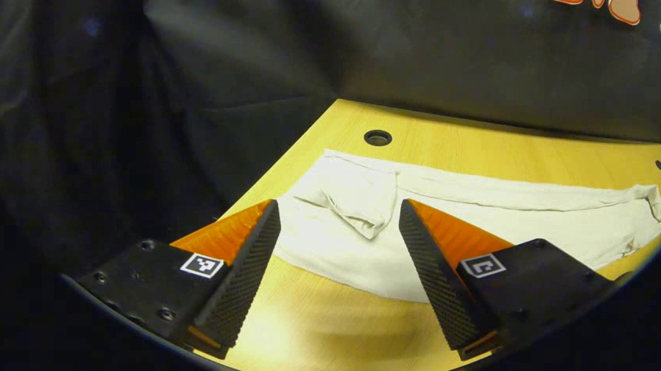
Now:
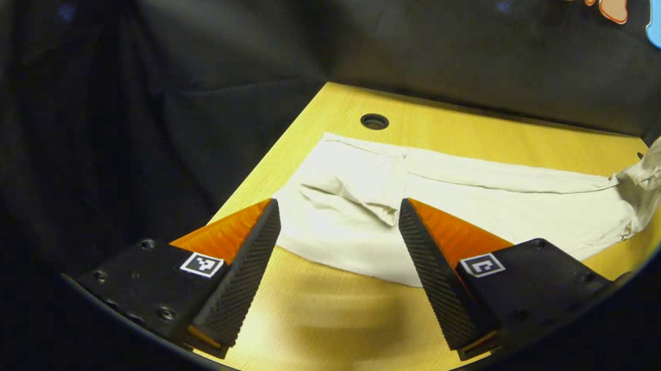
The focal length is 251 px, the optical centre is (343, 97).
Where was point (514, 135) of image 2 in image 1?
[522, 148]
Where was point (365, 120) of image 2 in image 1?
[369, 136]
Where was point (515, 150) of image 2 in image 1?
[520, 165]
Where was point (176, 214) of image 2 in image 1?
[194, 222]
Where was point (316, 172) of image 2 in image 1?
[312, 187]
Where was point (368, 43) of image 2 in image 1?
[371, 61]
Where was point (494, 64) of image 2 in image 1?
[500, 76]
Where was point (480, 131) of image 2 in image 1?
[486, 145]
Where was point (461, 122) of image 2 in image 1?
[466, 137]
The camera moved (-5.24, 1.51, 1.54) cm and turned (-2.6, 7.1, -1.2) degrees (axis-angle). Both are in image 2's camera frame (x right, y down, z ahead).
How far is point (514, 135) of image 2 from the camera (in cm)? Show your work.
Same point in image 1: (522, 148)
Lens distortion: too large to triangulate
Estimated depth ≈ 42.6 cm
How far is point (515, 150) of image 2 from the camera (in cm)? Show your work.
Same point in image 1: (520, 165)
Lens distortion: too large to triangulate
Estimated depth ≈ 38.1 cm
